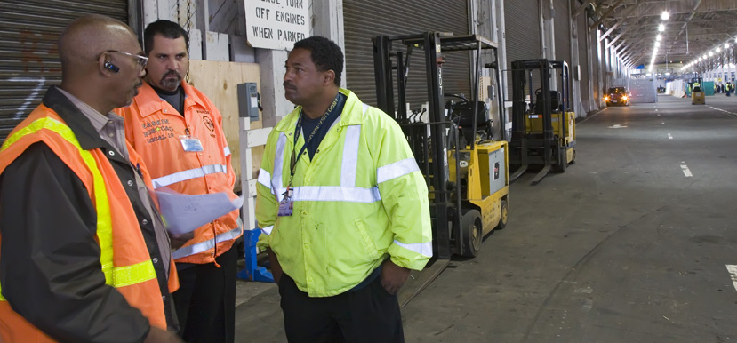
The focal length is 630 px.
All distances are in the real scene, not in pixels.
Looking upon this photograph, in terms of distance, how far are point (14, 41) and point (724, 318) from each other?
5669mm

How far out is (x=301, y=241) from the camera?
2656mm

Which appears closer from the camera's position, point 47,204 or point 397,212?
point 47,204

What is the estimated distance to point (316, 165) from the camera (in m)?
2.62

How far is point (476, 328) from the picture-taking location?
4715 millimetres

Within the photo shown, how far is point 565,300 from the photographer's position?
526cm

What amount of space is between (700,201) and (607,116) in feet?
93.1

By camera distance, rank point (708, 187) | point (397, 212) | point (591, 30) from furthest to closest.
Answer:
1. point (591, 30)
2. point (708, 187)
3. point (397, 212)

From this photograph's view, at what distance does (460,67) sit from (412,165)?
12636 millimetres

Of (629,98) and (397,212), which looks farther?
(629,98)

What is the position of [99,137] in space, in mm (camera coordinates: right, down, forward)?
(-727, -92, 1707)

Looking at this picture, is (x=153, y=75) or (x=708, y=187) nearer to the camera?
(x=153, y=75)

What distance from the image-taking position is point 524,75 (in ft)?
44.7

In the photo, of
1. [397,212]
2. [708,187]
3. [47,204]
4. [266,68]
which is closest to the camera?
[47,204]

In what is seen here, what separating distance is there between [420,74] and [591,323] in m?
7.99

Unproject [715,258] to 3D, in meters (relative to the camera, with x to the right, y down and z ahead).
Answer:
(3.53, 0.88, 6.44)

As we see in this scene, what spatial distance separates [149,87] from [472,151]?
15.9ft

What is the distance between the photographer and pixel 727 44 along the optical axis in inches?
2739

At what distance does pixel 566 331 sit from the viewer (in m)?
4.55

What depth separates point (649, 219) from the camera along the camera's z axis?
8.39 m

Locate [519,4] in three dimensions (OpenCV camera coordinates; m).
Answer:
(5.00, -5.51, 20.91)

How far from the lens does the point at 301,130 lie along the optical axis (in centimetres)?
280

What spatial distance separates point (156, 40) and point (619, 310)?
3.95 m
